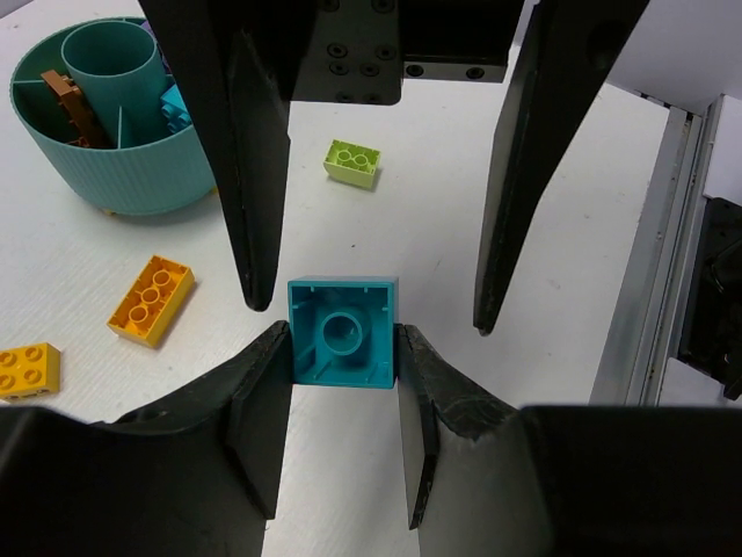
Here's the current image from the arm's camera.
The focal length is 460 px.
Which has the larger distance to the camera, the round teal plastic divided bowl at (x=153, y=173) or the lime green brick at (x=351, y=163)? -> the lime green brick
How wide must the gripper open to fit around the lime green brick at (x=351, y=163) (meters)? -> 0.048 meters
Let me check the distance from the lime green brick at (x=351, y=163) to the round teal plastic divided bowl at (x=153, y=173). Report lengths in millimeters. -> 173 millimeters
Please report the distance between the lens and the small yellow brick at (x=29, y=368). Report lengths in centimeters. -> 30.2 centimeters
